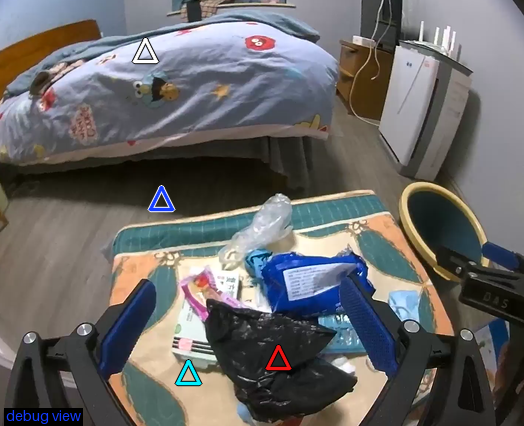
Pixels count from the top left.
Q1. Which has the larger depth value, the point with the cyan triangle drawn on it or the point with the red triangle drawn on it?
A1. The point with the cyan triangle drawn on it

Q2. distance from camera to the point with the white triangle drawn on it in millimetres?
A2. 503 millimetres

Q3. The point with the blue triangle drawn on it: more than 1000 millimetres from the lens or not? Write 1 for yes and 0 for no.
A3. 0

